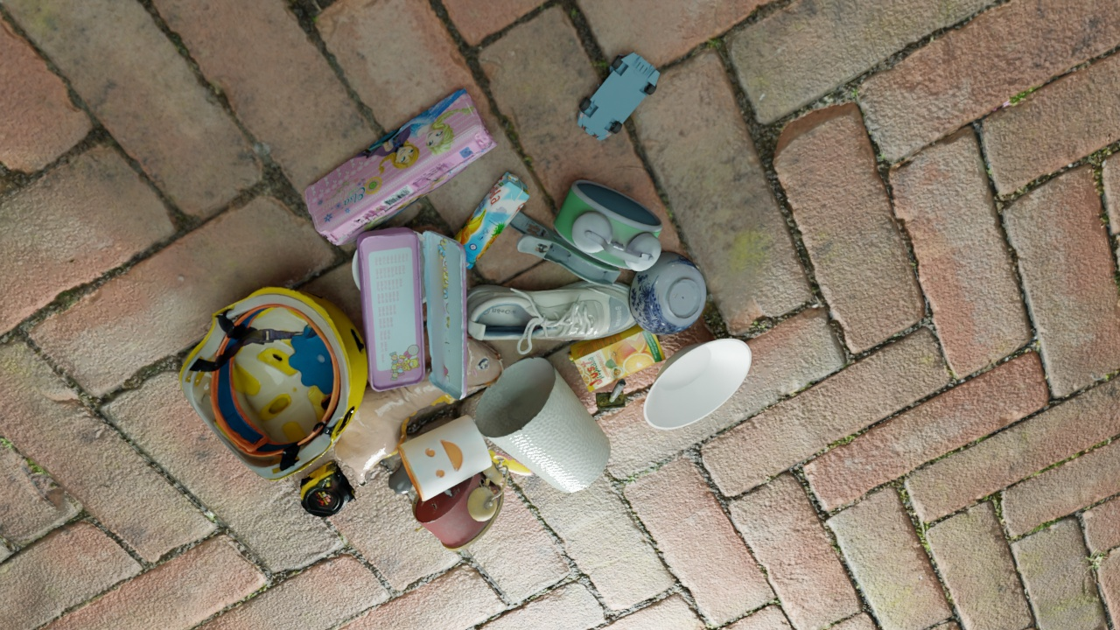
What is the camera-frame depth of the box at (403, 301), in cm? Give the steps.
Opposite edges: (407, 228), (409, 385)
Real size parallel to the image plane ~ 19.3 cm
Size in pixels = sqrt((409 - 407)**2 + (385 - 228)**2) = 157 px
Focal length ~ 800 px
Distance = focal length * real size / size in pixels = 800 * 19.3 / 157 = 98.3 cm
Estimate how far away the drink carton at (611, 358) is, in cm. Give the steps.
Opposite edges: (578, 370), (657, 338)
Real size parallel to the image plane ~ 11.9 cm
Size in pixels = sqrt((657 - 578)**2 + (370 - 338)**2) = 85 px
Distance = focal length * real size / size in pixels = 800 * 11.9 / 85 = 112.0 cm
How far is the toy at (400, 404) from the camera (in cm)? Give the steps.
Opposite edges: (336, 461), (485, 344)
Real size parallel to the image plane ~ 26.3 cm
Size in pixels = sqrt((485 - 336)**2 + (461 - 344)**2) = 189 px
Distance = focal length * real size / size in pixels = 800 * 26.3 / 189 = 111.3 cm
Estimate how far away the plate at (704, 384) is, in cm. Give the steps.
Opposite edges: (646, 422), (745, 343)
Real size parallel to the image plane ~ 17.8 cm
Size in pixels = sqrt((745 - 646)**2 + (422 - 343)**2) = 127 px
Distance = focal length * real size / size in pixels = 800 * 17.8 / 127 = 112.1 cm
